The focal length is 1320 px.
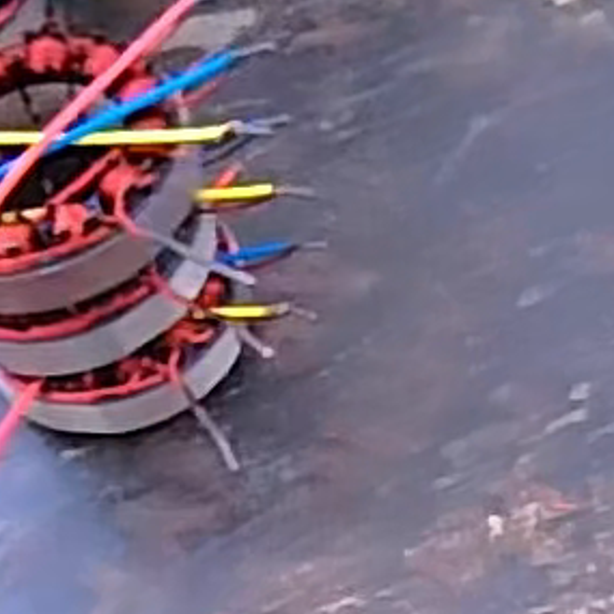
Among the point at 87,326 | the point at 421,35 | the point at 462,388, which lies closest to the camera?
the point at 87,326

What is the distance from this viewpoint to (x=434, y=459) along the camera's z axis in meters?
0.409

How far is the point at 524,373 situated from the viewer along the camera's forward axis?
1.388 ft

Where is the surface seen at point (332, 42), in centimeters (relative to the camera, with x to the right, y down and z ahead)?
(1.0, -10.4, 52.5)

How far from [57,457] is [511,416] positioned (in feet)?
0.481

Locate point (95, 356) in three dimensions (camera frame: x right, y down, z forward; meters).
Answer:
(-0.061, 0.015, 0.388)

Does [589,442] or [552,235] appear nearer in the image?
[589,442]

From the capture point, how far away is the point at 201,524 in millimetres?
408

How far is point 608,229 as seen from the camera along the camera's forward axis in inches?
17.81

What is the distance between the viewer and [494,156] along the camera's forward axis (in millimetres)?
480

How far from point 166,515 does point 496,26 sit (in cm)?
23.7

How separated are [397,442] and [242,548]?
0.059 metres

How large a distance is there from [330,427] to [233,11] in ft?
0.659

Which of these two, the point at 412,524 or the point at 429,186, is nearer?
the point at 412,524

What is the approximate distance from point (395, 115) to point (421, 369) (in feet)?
0.382

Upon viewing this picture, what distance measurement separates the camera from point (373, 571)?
0.390 m

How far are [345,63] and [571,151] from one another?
99mm

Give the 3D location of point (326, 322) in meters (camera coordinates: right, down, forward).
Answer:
(0.007, 0.005, 0.445)

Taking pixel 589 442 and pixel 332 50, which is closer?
pixel 589 442

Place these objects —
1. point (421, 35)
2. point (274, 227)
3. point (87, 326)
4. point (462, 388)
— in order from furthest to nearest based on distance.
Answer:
point (421, 35) → point (274, 227) → point (462, 388) → point (87, 326)

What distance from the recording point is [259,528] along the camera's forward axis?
1.327ft

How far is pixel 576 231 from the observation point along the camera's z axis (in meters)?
0.454

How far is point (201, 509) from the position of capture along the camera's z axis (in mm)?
411
